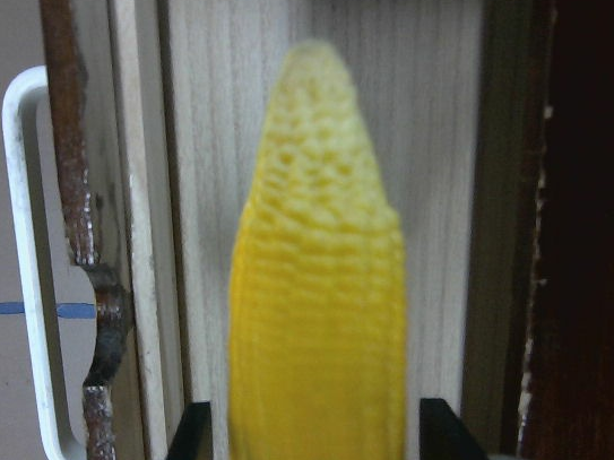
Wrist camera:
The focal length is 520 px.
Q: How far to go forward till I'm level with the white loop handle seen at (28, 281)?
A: Still 4.5 cm.
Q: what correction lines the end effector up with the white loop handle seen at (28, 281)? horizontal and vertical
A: Needs 10.7 cm left and 3.6 cm up to point at the white loop handle seen at (28, 281).
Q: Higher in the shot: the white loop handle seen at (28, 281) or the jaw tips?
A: In the shot, the white loop handle seen at (28, 281) appears higher than the jaw tips.
